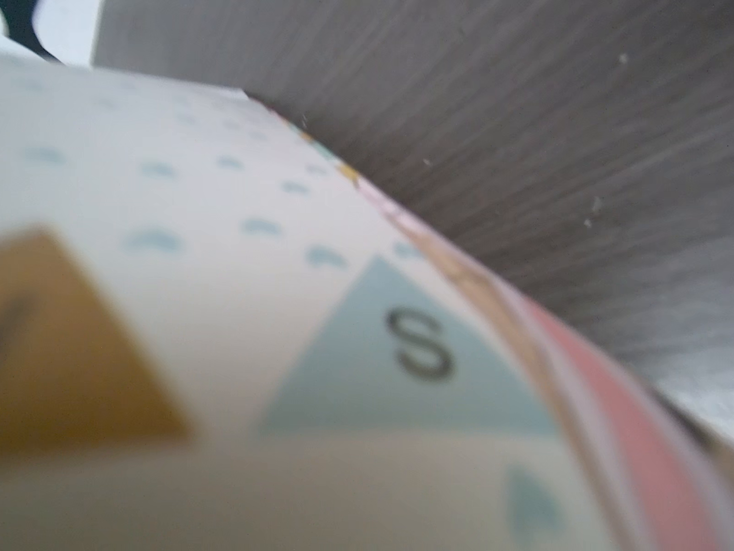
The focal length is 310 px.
1. Which one's nearer, the point at (x=564, y=319) or the point at (x=689, y=183)?
(A) the point at (x=689, y=183) (B) the point at (x=564, y=319)
A
2. Which one's nearer, the point at (x=530, y=522) or the point at (x=487, y=76)?
(A) the point at (x=487, y=76) (B) the point at (x=530, y=522)
B
3. Where along the depth axis is the point at (x=545, y=208), counting from the camera?
(A) 2.5 centimetres (B) 6.9 centimetres (C) 11.3 centimetres (D) 4.1 centimetres
C
4. Guess how far the point at (x=692, y=345) is from the lens.
(A) 10.0 centimetres (B) 5.4 centimetres (C) 3.0 centimetres (D) 18.4 centimetres
A
5. Estimate the distance between the camera and the point at (x=540, y=133).
(A) 21.3 centimetres (B) 5.6 centimetres (C) 2.8 centimetres (D) 10.9 centimetres
D
6. Length of the straight line joining the point at (x=530, y=522) and the point at (x=564, y=319)?
(A) 9.3 centimetres (B) 13.0 centimetres
A
